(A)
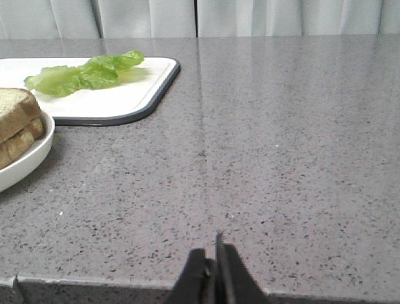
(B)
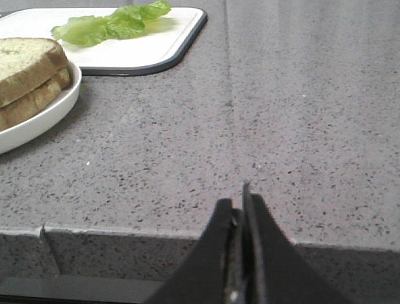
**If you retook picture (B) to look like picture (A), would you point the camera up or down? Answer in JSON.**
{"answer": "up"}

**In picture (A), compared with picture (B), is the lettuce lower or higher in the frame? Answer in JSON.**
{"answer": "lower"}

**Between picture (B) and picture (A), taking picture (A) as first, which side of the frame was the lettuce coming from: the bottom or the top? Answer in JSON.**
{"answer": "the bottom"}

